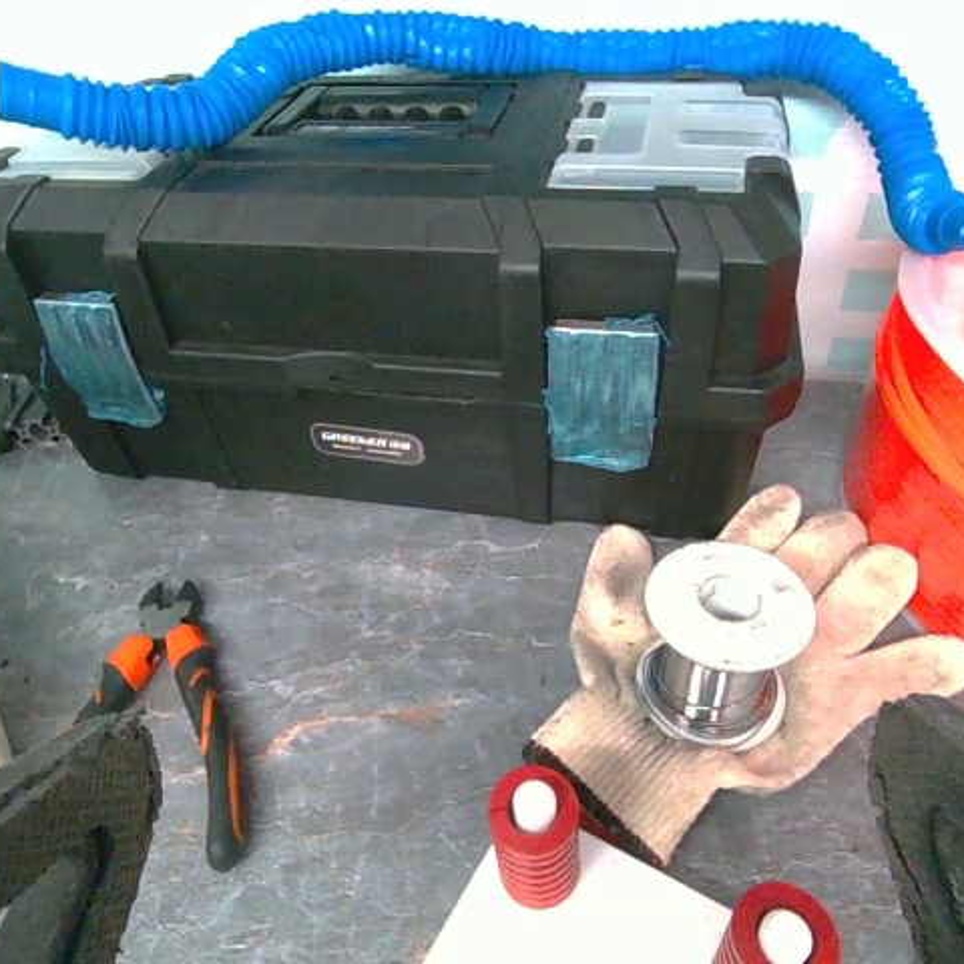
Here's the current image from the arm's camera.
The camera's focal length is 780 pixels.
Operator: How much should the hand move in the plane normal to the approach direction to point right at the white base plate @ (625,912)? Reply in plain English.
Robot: In the tool frame, pointing the fingers straight at the white base plate @ (625,912) calls for a shift of 5 cm to the right and 19 cm down.
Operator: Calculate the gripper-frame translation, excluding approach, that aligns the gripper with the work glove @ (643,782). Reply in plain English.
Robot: Adjust 6 cm to the right and 17 cm down.
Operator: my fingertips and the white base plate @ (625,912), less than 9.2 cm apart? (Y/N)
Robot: N
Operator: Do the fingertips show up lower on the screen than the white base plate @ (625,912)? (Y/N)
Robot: N.
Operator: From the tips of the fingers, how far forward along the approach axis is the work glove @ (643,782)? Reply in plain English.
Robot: That'd be 15 cm.
